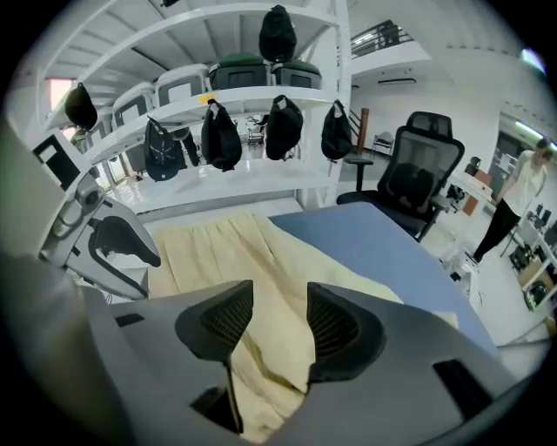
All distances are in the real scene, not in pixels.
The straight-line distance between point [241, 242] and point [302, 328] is 18cm.
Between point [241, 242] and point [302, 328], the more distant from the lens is point [241, 242].
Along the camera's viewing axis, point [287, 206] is 128cm out.
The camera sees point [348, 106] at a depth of 46cm.
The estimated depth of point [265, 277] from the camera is 20cm.
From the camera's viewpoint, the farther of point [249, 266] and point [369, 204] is point [369, 204].
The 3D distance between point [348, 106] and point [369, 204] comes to 48cm.
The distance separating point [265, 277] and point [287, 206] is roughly 111cm.
